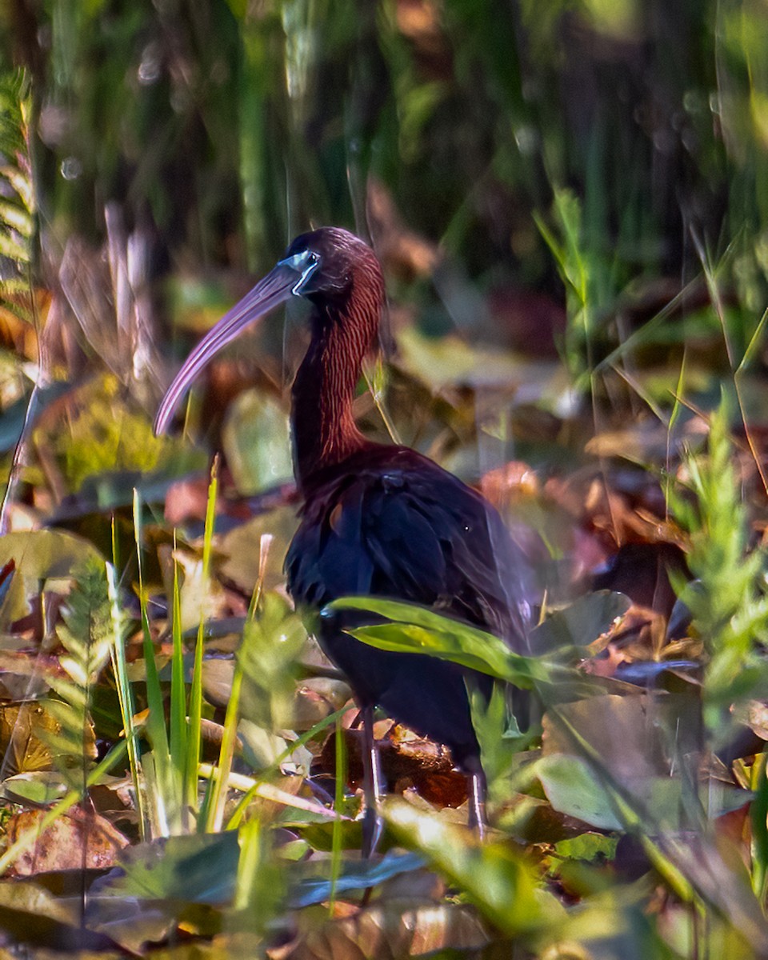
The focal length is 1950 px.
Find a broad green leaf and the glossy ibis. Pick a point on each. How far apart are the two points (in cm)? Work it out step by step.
Broad green leaf: at (446, 642), depth ≈ 86.4 cm
Glossy ibis: at (375, 510), depth ≈ 126.1 cm
Gap across the image ≈ 6.1 cm
Depth gap = 126.1 − 86.4 = 39.7 cm
Total distance = √(gap across the image² + depth gap²) = √(6.1² + 39.7²) = 40.2 cm
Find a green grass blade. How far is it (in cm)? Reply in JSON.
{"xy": [198, 664], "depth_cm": 102.3}
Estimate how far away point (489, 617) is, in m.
1.209
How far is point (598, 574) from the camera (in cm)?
140.3
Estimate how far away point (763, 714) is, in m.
1.166
